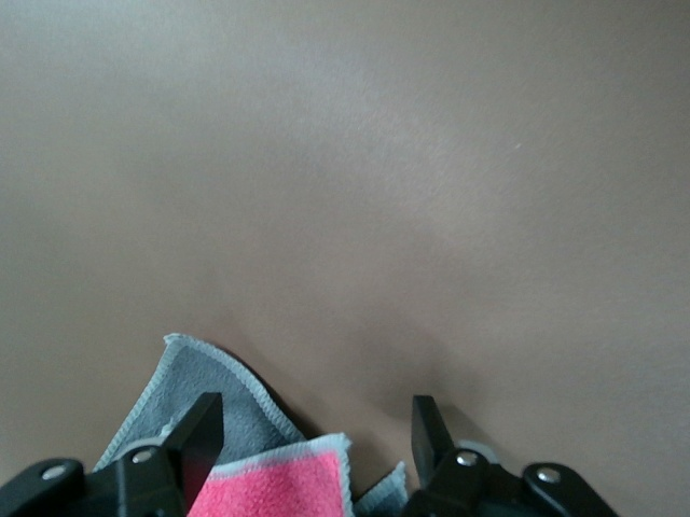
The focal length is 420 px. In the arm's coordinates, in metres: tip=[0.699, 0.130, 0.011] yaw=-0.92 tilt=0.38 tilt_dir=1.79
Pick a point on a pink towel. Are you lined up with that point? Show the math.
Pink towel: at (300, 478)
Going straight down, the gripper lands at: (330, 404)
Error right in the image ≈ -0.005 m
Error up in the image ≈ -0.023 m
Image right, in the arm's axes = (cos(yaw), sin(yaw)) = (cos(-0.92), sin(-0.92)) = (0.606, -0.796)
Image up, in the arm's axes = (-sin(yaw), cos(yaw)) = (0.796, 0.606)
Move = error right × image right + error up × image up = -0.005 × (0.606, -0.796) + (-0.023) × (0.796, 0.606) = (-0.021, -0.010) m
Target = tip + move = (0.699, 0.130) + (-0.021, -0.010) = (0.678, 0.120) m
Length of the move = √((-0.021)² + (-0.010)²) = 0.023 m
Lined up (within 0.02 m)? 0.023 ≥ 0.02, so no
